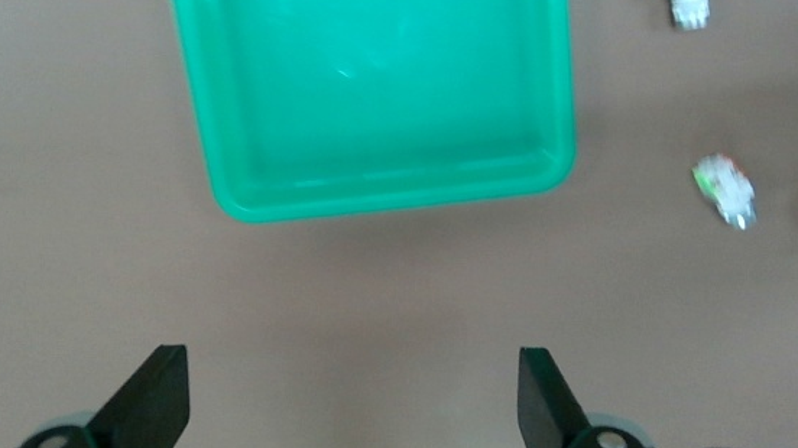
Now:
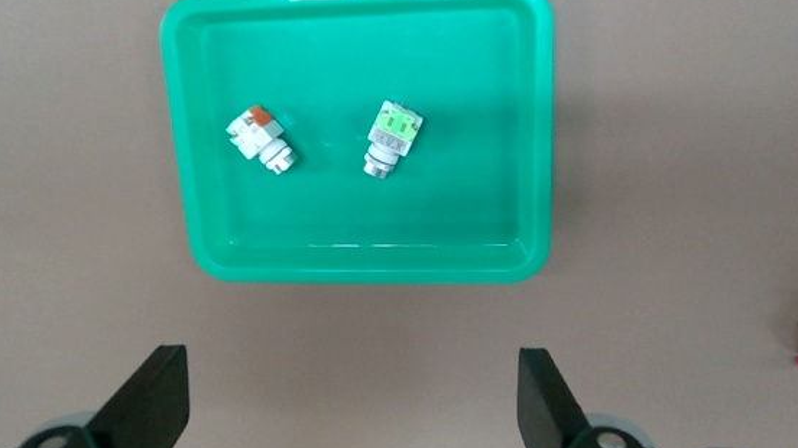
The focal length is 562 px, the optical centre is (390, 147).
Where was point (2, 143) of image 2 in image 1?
[4, 108]
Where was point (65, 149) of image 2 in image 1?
[72, 107]
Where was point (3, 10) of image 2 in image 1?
out of view
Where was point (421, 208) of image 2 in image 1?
[443, 130]
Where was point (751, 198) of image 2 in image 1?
[762, 87]
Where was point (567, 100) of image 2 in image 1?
[579, 5]
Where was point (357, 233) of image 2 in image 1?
[381, 162]
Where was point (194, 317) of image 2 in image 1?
[220, 269]
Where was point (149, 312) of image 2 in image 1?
[173, 270]
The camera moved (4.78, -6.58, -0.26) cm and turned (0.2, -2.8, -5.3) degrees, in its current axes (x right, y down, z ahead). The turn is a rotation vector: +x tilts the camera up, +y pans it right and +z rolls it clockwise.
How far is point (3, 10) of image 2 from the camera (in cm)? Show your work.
Same point in image 1: out of view, so can't triangulate
Estimated depth ≈ 52.0 cm
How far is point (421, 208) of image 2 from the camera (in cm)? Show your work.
Same point in image 1: (443, 130)
Lens distortion: small
With the camera's turn undone = (443, 130) rotated by (-0.2, 2.8, 5.3) degrees = (472, 138)
Disparity in y = 138 − 208 = -70 px
Pixels from centre = 138 − 147 = -9 px
Depth = (focal length × move down − pixels from centre × move ahead) ÷ disparity = (562 × (-6.58) − (-9) × (-0.26)) ÷ (-70) = (-3697.96 − 2.34) ÷ (-70) = -3700.3 ÷ (-70) = 52.9 cm
